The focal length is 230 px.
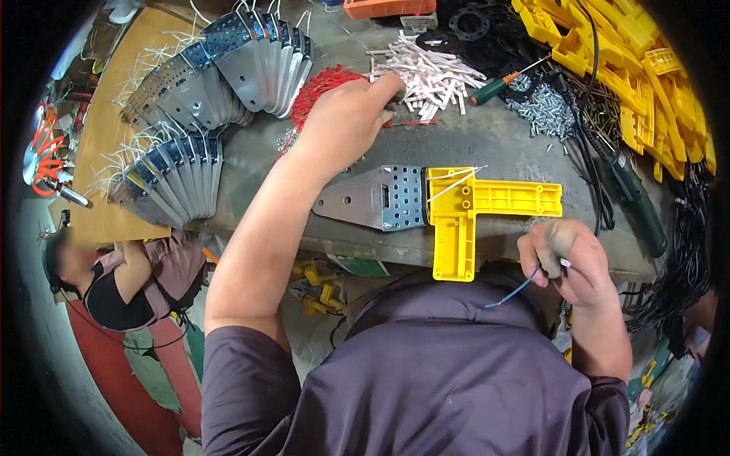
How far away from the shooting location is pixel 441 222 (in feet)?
0.815

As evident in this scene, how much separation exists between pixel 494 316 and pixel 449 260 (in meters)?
0.104

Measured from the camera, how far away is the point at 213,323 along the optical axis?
0.680 feet

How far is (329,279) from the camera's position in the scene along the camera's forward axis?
1.095m

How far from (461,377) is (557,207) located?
19.1 cm

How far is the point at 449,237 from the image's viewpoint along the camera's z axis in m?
0.245

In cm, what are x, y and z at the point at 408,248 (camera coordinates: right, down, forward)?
(4.4, 1.2, 26.3)

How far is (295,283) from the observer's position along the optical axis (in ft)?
3.837

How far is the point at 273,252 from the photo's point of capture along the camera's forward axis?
0.224 m

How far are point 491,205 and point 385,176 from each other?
11.4 centimetres

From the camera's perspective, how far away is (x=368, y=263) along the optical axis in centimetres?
32.1

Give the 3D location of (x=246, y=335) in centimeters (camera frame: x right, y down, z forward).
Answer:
(-12.9, 10.3, 20.5)

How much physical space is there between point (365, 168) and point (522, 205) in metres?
0.183

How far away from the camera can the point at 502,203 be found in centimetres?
21.0

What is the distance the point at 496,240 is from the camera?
0.234m

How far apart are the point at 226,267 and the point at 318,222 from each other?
4.90 inches

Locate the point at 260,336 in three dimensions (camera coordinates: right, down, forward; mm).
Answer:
(-119, 108, 220)
